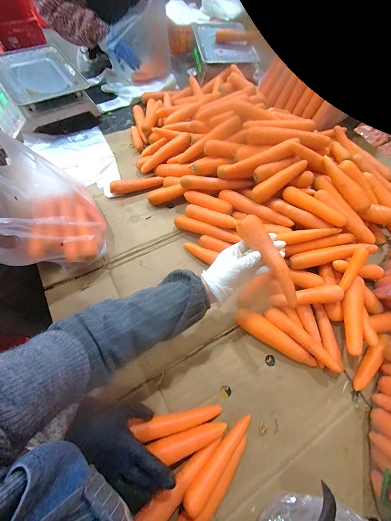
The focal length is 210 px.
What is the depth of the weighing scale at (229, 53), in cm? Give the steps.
Edge pixels: (193, 56), (258, 56)
Actual size ~ 28.6 cm
Apparent size = 258 - 193 = 65 px
Depth = focal length * actual size / apparent size = 210 * 28.6 / 65 = 92.4 cm
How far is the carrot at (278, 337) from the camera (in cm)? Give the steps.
Edge pixels: (238, 310), (315, 367)
Actual size ~ 21.4 cm
Apparent size = sqrt((315 - 238)**2 + (367 - 310)**2) = 96 px
Depth = focal length * actual size / apparent size = 210 * 21.4 / 96 = 46.8 cm
